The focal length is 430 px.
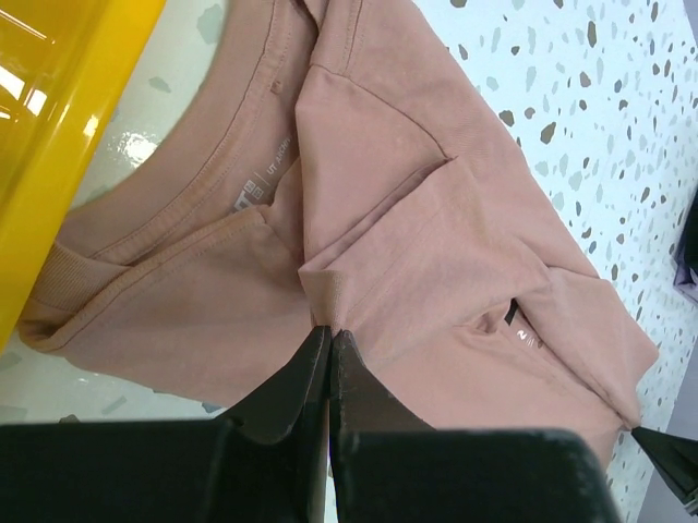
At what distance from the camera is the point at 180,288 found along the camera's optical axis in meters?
0.19

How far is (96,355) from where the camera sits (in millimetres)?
177

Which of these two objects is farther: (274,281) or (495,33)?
(495,33)

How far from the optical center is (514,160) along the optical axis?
0.30m

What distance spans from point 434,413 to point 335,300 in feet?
0.67

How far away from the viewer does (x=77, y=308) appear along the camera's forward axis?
169 mm

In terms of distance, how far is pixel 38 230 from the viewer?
0.11m

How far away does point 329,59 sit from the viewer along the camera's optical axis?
0.687 feet

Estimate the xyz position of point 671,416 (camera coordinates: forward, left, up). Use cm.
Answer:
(73.7, -55.3, -26.6)

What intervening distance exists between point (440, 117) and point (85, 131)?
19.6 centimetres

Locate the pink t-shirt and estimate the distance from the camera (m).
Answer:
(414, 218), 0.253 m

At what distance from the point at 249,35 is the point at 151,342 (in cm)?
14.5

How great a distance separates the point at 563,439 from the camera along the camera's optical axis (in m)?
0.03

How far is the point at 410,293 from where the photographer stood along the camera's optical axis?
0.26 m

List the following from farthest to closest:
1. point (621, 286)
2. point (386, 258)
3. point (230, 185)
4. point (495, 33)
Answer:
point (621, 286) → point (495, 33) → point (386, 258) → point (230, 185)

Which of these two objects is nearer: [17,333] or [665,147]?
[17,333]

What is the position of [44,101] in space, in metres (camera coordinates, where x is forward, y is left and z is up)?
(0.148, 0.110, 0.058)

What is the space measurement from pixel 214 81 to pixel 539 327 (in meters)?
0.33
